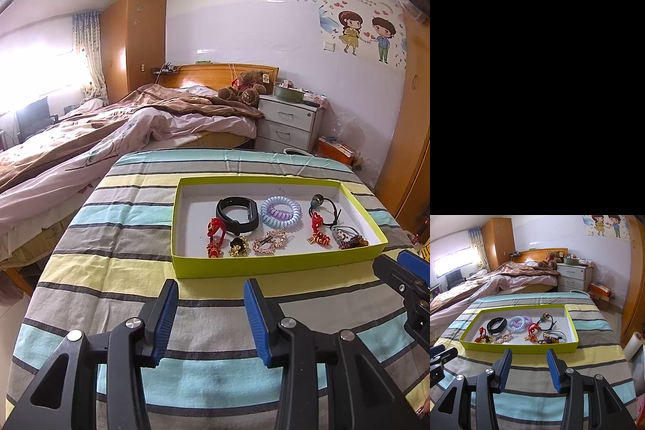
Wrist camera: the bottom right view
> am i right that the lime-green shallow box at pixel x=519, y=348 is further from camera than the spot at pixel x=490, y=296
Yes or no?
no
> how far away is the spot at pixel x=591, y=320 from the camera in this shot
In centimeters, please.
28 centimeters
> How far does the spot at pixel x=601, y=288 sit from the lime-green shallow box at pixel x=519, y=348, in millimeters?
1439 millimeters
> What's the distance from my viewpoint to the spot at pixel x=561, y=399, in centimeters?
13 centimeters
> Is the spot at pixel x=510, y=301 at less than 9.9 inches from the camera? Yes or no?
no
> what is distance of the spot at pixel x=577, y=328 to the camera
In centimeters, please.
26 centimeters
